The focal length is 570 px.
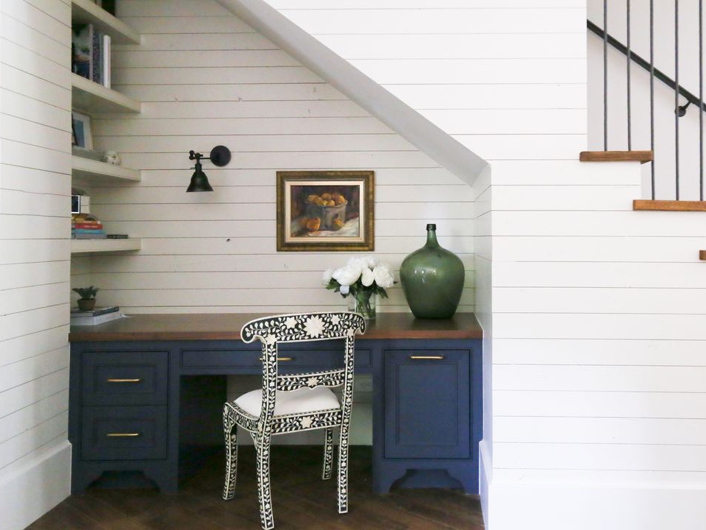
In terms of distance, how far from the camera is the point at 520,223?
87.9 inches

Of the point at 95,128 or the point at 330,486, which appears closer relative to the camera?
the point at 330,486

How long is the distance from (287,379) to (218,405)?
1.08 metres

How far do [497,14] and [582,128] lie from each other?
0.57m

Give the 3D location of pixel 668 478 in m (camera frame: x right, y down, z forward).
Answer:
(1.26, 0.85, 2.19)

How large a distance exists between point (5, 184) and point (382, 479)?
2.05m

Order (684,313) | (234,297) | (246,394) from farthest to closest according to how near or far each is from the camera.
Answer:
(234,297), (246,394), (684,313)

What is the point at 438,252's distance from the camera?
2.98 metres

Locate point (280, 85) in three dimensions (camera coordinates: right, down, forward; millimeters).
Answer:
(-417, -1045, 3342)

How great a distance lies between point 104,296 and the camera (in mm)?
3422

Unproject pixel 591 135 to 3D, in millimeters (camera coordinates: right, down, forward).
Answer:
(1325, -717, 3077)

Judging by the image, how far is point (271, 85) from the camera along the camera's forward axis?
335 centimetres

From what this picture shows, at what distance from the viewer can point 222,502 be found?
2.68 meters

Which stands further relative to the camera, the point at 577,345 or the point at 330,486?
the point at 330,486

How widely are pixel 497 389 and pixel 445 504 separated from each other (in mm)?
694

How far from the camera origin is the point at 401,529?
2376 millimetres

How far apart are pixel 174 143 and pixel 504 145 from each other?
2017 millimetres

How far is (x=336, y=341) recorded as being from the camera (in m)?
2.73

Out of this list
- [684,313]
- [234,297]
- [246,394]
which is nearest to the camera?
[684,313]

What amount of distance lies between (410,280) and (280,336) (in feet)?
3.03

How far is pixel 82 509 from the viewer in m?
2.65

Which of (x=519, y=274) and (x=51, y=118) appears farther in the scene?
(x=51, y=118)

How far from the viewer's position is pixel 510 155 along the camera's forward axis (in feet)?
7.36
